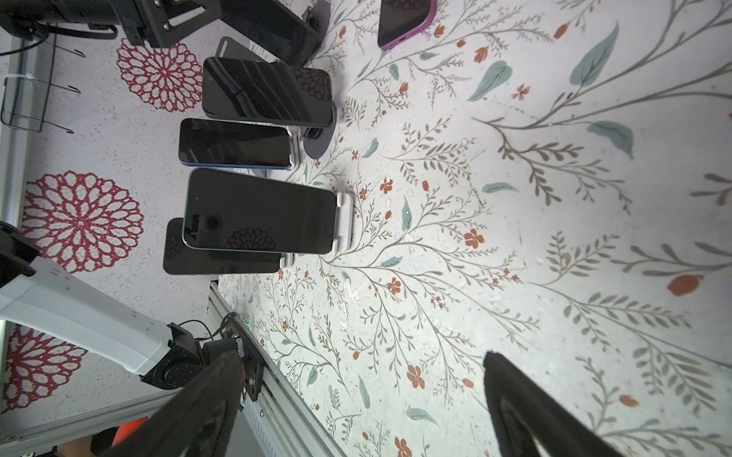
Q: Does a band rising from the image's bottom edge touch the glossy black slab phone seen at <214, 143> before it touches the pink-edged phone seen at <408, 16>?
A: Yes.
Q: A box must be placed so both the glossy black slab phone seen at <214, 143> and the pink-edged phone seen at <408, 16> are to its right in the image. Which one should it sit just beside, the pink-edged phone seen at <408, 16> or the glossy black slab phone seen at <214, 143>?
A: The glossy black slab phone.
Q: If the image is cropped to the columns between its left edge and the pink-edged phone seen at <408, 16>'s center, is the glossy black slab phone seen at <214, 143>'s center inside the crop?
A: Yes.
